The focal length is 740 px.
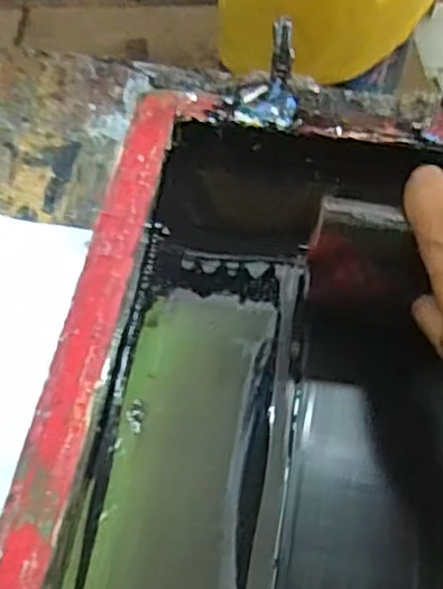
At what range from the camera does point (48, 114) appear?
1.886 feet

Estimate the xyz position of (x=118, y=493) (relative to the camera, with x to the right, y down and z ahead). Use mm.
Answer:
(-55, 106, 395)

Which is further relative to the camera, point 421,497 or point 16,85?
point 16,85

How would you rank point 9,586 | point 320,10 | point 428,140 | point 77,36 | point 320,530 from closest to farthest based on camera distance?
point 9,586, point 320,530, point 428,140, point 320,10, point 77,36

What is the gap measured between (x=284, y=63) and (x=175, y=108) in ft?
0.27

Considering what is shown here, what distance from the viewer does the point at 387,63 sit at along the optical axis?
2.881 ft

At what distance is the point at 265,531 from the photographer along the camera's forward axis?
0.38 m

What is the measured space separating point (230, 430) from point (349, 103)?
29.5 cm

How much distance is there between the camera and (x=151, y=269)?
48.0 cm

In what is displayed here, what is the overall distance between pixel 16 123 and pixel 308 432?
323 millimetres

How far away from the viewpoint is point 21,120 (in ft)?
1.87

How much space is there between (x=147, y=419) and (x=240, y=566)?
0.322 ft

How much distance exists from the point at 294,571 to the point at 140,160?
0.28m

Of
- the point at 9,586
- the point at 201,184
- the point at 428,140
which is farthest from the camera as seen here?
the point at 201,184

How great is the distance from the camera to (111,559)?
376mm

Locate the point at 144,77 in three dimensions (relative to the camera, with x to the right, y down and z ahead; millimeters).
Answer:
(-59, -167, 591)

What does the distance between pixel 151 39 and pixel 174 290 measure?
1.50m

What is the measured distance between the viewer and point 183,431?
41.9 cm

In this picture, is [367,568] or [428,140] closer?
[367,568]

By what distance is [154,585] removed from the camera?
0.37 meters

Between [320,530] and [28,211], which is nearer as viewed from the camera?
[320,530]

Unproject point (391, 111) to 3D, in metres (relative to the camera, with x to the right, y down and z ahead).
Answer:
(0.132, -0.142, 0.577)

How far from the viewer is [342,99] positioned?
22.97 inches
